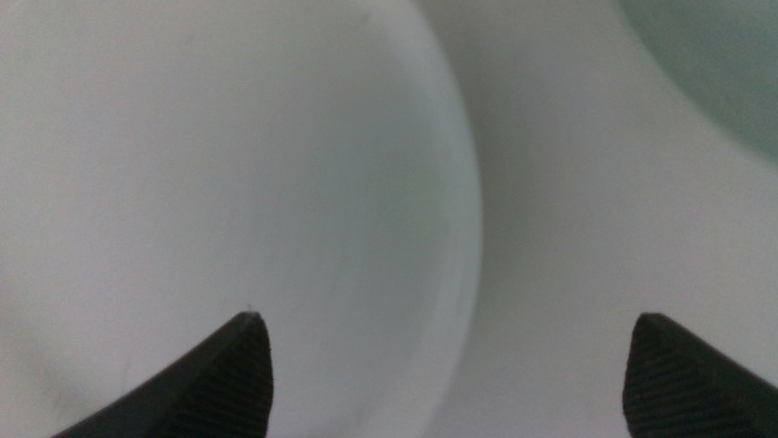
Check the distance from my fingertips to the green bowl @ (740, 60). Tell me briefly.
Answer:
0.12 metres, roughly.
